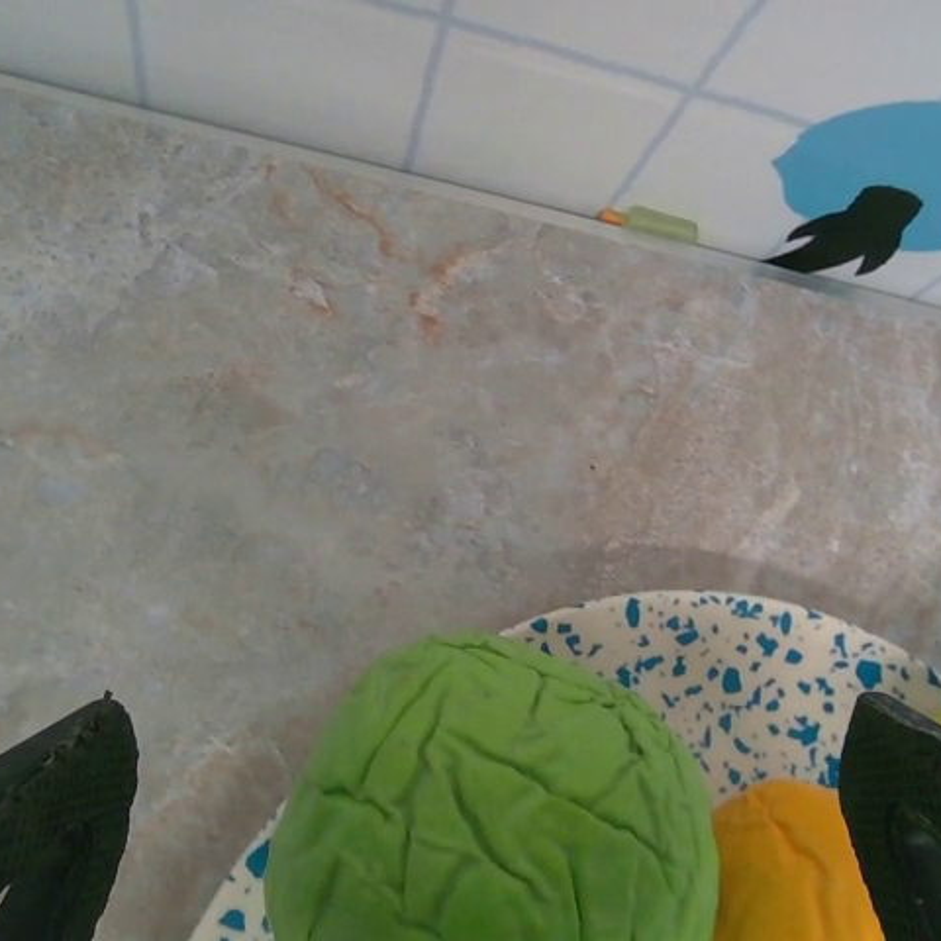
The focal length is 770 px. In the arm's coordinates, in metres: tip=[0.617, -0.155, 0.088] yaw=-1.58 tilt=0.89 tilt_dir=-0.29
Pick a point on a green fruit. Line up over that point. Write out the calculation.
Green fruit: at (500, 826)
Spot straight below the gripper: (461, 741)
Offset right in the image: about 0.004 m
Offset up in the image: about -0.010 m
Image right, in the arm's axes = (cos(yaw), sin(yaw)) = (cos(-1.58), sin(-1.58)) = (-0.009, -1.000)
Image up, in the arm's axes = (-sin(yaw), cos(yaw)) = (1.000, -0.009)
Move = offset right * image right + offset up * image up = 0.004 * (-0.009, -1.000) + (-0.010) * (1.000, -0.009) = (-0.010, -0.004) m
New position = tip + move = (0.617, -0.155) + (-0.010, -0.004) = (0.607, -0.159) m
Length of the move = sqrt((-0.010)^2 + (-0.004)^2) = 0.011 m
Lined up before the move (within 0.02 m)? 0.011 < 0.02, so yes
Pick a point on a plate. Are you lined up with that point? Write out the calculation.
Plate: at (775, 657)
Spot straight below the gripper: (461, 741)
Offset right in the image: about 0.099 m
Offset up in the image: about 0.022 m
Image right, in the arm's axes = (cos(yaw), sin(yaw)) = (cos(-1.58), sin(-1.58)) = (-0.009, -1.000)
Image up, in the arm's axes = (-sin(yaw), cos(yaw)) = (1.000, -0.009)
Move = offset right * image right + offset up * image up = 0.099 * (-0.009, -1.000) + 0.022 * (1.000, -0.009) = (0.021, -0.099) m
New position = tip + move = (0.617, -0.155) + (0.021, -0.099) = (0.638, -0.254) m
Length of the move = sqrt(0.021^2 + (-0.099)^2) = 0.101 m
Lined up (within 0.02 m)? 0.101 >= 0.02, so no
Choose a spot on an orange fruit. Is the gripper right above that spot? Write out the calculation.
Orange fruit: at (785, 863)
Spot straight below the gripper: (461, 741)
Offset right in the image: about 0.062 m
Offset up in the image: about -0.019 m
Image right, in the arm's axes = (cos(yaw), sin(yaw)) = (cos(-1.58), sin(-1.58)) = (-0.009, -1.000)
Image up, in the arm's axes = (-sin(yaw), cos(yaw)) = (1.000, -0.009)
Move = offset right * image right + offset up * image up = 0.062 * (-0.009, -1.000) + (-0.019) * (1.000, -0.009) = (-0.020, -0.062) m
New position = tip + move = (0.617, -0.155) + (-0.020, -0.062) = (0.597, -0.217) m
Length of the move = sqrt((-0.020)^2 + (-0.062)^2) = 0.065 m
Lined up (within 0.02 m)? 0.065 >= 0.02, so no
